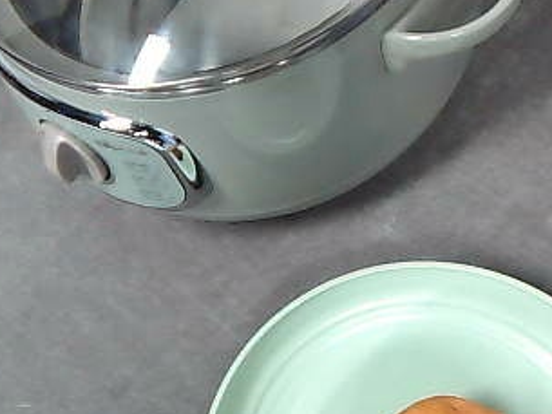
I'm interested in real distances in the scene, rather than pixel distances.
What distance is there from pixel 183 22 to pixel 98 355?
8.09 inches

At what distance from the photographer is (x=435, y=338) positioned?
1.286ft

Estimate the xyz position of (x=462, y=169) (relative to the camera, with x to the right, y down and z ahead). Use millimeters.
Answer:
(98, -20, 439)

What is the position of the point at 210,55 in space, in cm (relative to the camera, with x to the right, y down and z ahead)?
(-3.8, -8.8, 48.5)

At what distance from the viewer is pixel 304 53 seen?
1.076 feet

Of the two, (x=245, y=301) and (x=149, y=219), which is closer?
(x=245, y=301)

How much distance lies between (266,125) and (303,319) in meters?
0.100

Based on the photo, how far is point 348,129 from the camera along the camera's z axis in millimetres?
374

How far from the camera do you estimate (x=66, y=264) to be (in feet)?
1.522

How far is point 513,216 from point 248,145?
0.149 metres

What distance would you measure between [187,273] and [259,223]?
4.9cm

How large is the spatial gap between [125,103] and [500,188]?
20.1 centimetres

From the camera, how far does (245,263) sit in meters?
0.441

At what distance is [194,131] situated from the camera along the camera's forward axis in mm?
351

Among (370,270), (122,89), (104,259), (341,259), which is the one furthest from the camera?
(104,259)

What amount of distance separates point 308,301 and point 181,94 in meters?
0.122

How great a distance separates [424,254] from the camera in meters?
0.423

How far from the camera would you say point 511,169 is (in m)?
0.433

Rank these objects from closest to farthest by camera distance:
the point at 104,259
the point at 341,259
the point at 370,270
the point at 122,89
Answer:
the point at 122,89 < the point at 370,270 < the point at 341,259 < the point at 104,259

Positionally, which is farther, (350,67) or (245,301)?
(245,301)

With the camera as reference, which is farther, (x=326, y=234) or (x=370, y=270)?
(x=326, y=234)

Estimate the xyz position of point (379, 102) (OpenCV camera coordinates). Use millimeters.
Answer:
(46, -46, 370)

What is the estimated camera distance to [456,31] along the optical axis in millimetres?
330
